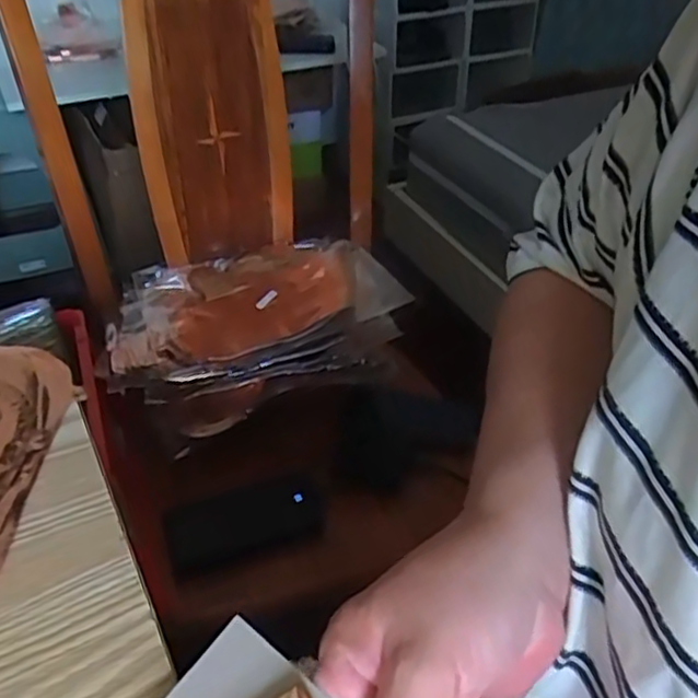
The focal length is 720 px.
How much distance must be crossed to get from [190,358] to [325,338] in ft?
0.508

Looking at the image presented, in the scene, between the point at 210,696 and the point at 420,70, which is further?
the point at 420,70

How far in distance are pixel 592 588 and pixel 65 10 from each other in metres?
2.490

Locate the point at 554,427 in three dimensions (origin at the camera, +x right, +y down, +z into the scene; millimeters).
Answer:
(86, 33, 305)

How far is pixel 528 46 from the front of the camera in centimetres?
262.2

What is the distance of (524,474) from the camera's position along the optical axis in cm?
28.7

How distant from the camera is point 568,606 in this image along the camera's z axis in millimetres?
277

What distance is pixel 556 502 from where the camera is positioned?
27.9cm

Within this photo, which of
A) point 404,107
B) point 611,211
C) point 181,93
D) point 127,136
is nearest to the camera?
point 611,211

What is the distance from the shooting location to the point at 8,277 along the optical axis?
1.838 meters

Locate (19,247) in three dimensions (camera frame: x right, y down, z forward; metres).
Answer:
(-0.829, -0.254, 1.819)

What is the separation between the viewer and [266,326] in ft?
2.824

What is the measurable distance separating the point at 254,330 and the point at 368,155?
0.337 meters

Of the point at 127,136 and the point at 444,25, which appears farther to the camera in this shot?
the point at 444,25

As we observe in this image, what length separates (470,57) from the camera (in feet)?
8.121

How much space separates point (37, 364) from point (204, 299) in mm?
477

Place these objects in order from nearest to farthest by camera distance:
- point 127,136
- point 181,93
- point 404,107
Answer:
point 181,93
point 127,136
point 404,107

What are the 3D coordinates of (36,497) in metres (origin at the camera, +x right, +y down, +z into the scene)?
(-0.162, 0.077, 0.374)

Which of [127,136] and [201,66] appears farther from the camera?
[127,136]

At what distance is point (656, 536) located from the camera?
235 millimetres

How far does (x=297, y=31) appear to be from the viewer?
7.067 ft

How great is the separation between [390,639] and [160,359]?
609 millimetres

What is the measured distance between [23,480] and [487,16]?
2.499 metres
